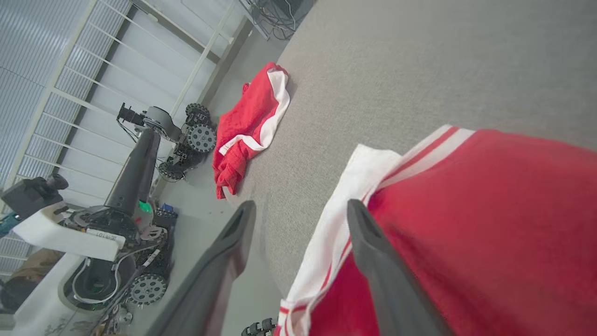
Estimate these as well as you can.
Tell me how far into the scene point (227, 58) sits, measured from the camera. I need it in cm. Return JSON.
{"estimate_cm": 224.7}
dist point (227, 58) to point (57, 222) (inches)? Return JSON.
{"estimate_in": 94.6}
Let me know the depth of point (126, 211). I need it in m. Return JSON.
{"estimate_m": 0.207}
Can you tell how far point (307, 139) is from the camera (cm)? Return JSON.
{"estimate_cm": 28.0}
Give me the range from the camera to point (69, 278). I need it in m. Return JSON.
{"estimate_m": 0.218}
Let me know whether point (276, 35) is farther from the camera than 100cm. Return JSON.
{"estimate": true}
